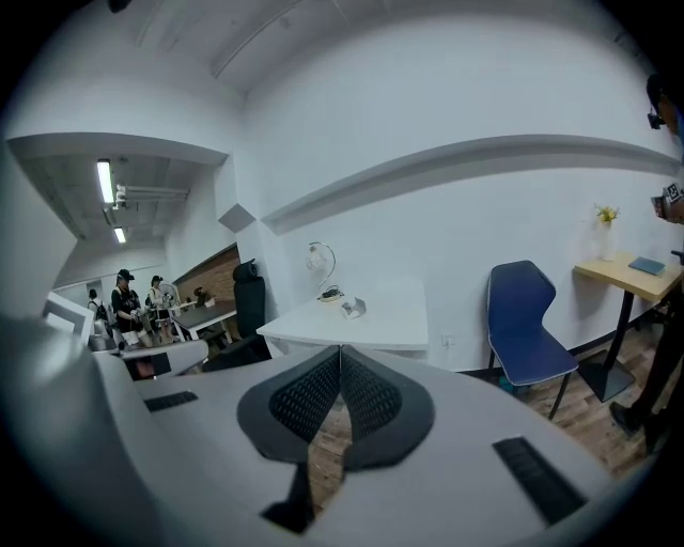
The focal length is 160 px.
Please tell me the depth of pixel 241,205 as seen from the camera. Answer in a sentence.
Along the camera's viewing axis, pixel 241,205 is 108.5 cm out.
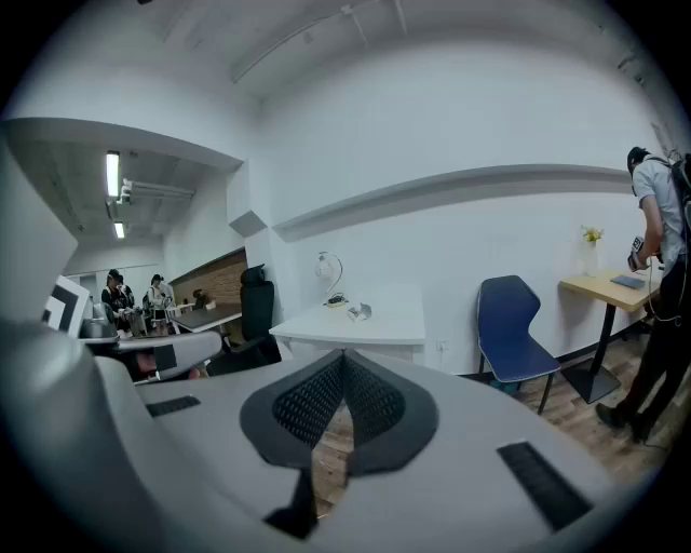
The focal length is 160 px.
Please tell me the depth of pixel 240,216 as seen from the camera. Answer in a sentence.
Along the camera's viewing axis, pixel 240,216 is 122.2 cm out.
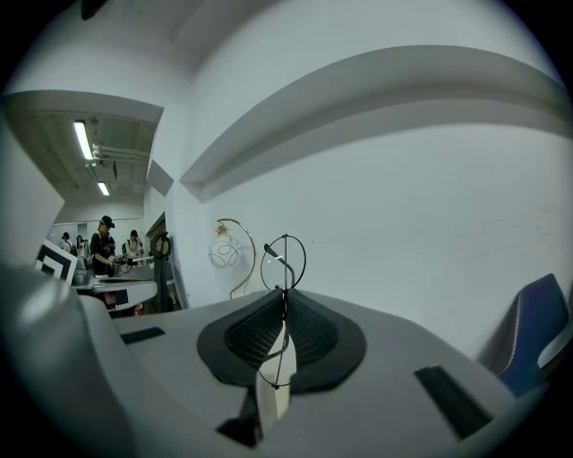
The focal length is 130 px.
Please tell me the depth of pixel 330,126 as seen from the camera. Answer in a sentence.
Along the camera's viewing axis, pixel 330,126 is 35.2 cm out.
